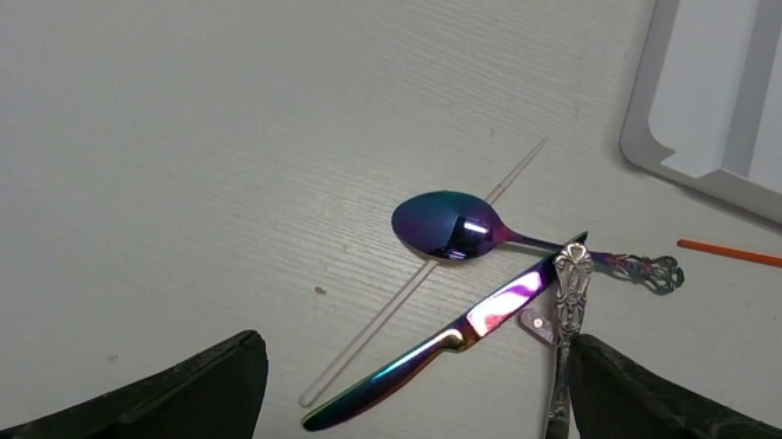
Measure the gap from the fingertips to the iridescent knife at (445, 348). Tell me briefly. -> About 192 millimeters.
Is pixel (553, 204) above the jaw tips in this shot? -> Yes.
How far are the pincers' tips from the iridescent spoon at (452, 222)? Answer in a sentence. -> Distance is 196 millimeters.
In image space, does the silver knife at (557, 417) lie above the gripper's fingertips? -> No.
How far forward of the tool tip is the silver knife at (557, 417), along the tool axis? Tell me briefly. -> 71 millimeters.
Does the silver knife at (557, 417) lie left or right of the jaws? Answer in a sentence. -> That's right.
